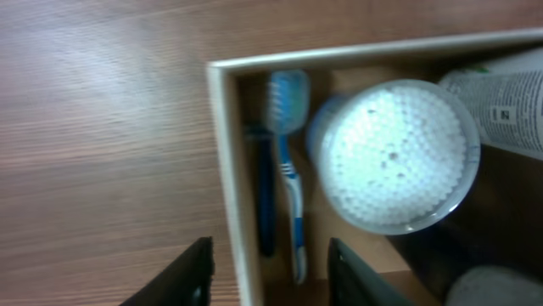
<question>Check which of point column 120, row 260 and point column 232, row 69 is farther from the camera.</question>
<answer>Point column 120, row 260 is more distant.</answer>
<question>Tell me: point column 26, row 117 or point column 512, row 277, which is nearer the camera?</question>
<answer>It's point column 512, row 277.</answer>
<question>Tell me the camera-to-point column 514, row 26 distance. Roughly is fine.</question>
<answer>Point column 514, row 26 sits about 20 cm away.</answer>
